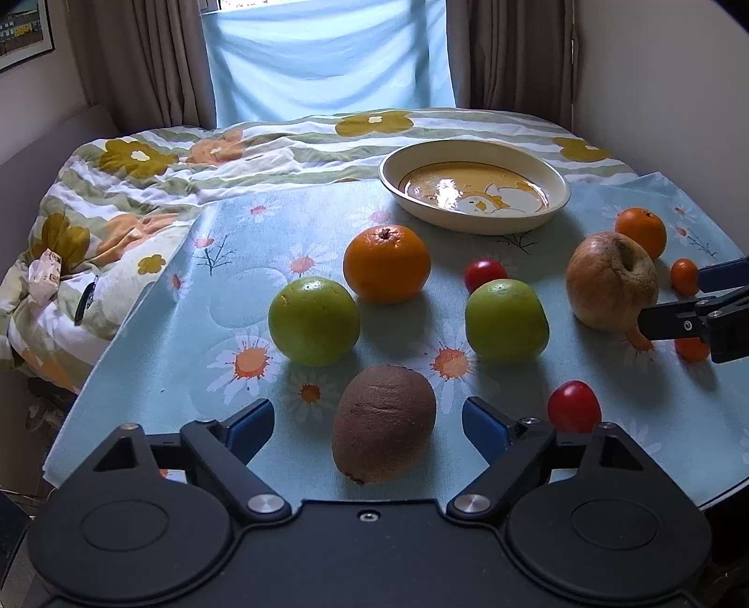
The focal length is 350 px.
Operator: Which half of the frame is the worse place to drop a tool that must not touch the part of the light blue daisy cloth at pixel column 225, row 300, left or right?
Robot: left
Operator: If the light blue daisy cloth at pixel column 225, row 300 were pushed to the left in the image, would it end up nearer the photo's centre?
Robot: no
